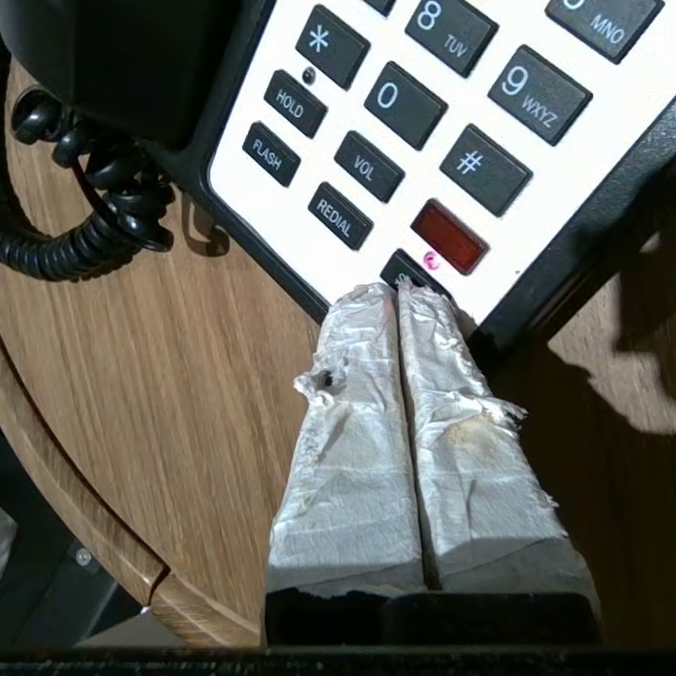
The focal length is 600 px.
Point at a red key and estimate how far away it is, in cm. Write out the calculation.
Location: (451, 236)
Endpoints: (421, 211), (477, 262)
Size in the image = √((477 - 421)² + (262 - 211)²) = 76 px
Physical size ≈ 1.5 cm
Depth = focal length · physical size / size in the image = 600 · 1.5 / 76 = 11.8 cm
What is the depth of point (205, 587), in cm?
21.5
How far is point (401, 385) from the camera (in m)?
0.101
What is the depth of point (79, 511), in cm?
23.8
